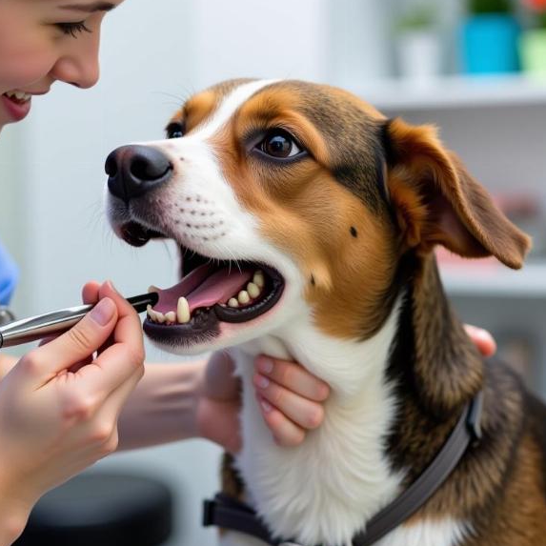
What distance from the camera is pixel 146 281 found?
2.71 meters

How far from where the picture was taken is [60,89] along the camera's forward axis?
269cm

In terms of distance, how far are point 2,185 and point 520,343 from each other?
4.68 ft

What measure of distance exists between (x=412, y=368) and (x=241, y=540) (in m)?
0.27

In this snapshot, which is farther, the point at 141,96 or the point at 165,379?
the point at 141,96

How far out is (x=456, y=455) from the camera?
1.11 meters

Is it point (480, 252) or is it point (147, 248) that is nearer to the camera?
point (480, 252)

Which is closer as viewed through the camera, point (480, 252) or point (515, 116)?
point (480, 252)

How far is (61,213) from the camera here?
2.77 meters

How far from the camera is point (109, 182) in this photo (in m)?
1.03

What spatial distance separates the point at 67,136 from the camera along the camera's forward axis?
2.73 m

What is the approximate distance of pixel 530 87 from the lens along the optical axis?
2396 mm

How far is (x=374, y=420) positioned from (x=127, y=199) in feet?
1.18

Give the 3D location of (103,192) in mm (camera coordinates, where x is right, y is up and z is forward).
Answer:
(-178, 85, 1084)

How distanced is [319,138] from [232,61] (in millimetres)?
1566

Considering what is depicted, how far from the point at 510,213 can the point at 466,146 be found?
0.26 m

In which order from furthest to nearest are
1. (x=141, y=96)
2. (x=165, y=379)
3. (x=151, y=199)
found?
1. (x=141, y=96)
2. (x=165, y=379)
3. (x=151, y=199)

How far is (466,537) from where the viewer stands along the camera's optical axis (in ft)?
3.57

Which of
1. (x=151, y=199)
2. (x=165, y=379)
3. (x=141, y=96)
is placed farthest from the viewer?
(x=141, y=96)

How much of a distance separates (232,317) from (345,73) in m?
1.67

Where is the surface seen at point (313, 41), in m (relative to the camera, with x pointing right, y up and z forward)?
(0.10, 0.56, 2.52)

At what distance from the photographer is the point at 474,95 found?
2460mm

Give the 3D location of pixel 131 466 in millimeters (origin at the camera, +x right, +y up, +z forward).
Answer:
(-404, -554, 2948)
